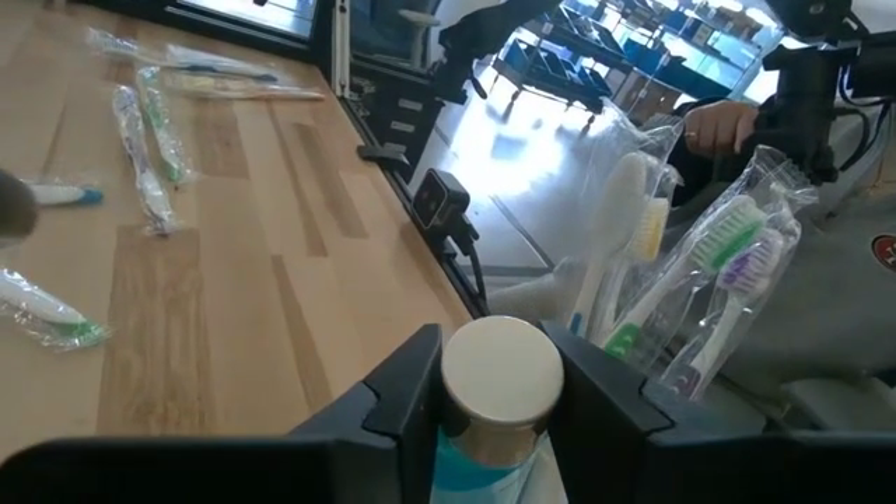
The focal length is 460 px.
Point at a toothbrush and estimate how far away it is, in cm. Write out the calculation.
Pixel: (735, 223)
Opposite edges: (607, 342), (756, 206)
Span in pixels = sqrt((756 - 607)^2 + (342 - 206)^2) = 202 px
True span: about 7.6 cm
Depth = focal length * true span / span in pixels = 460 * 7.6 / 202 = 17.3 cm
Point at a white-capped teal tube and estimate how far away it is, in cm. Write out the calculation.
Pixel: (501, 366)
Opposite edges: (445, 408), (548, 415)
Span in pixels = sqrt((548 - 445)^2 + (415 - 408)^2) = 103 px
True span: about 1.8 cm
Depth = focal length * true span / span in pixels = 460 * 1.8 / 103 = 8.0 cm
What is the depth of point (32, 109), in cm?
34.5
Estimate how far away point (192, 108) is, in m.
0.44
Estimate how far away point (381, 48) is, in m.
2.38
